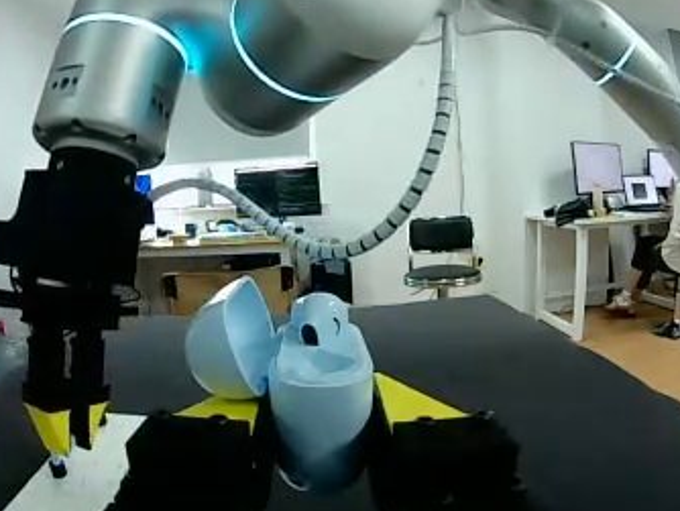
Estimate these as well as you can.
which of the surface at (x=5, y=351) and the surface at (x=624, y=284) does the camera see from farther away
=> The surface at (x=624, y=284)
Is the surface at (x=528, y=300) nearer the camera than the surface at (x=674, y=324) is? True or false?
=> False
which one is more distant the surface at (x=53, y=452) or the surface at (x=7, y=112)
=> The surface at (x=7, y=112)
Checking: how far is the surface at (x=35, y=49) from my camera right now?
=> 2.15 metres
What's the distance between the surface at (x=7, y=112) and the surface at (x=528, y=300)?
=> 3.60 metres
